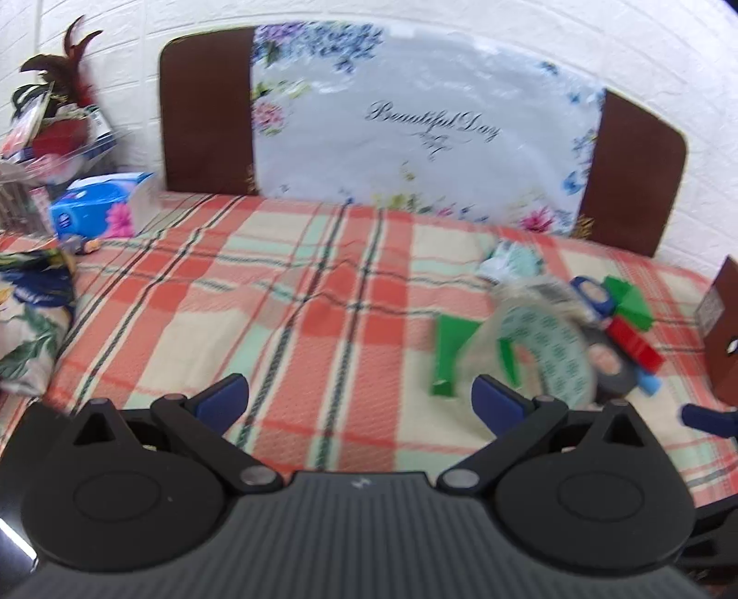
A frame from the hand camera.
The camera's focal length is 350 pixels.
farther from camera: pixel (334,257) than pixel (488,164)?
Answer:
No.
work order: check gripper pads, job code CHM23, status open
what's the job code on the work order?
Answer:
the job code is CHM23.
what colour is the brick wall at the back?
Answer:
white
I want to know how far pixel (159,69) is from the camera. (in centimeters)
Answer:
35.6 centimetres.
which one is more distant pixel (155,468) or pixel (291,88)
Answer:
Pixel (291,88).
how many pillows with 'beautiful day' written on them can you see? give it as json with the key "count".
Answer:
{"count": 1}
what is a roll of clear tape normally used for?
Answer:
it's used for sticking things together or sealing packages.
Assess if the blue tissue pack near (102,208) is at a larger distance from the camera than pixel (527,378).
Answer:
Yes.
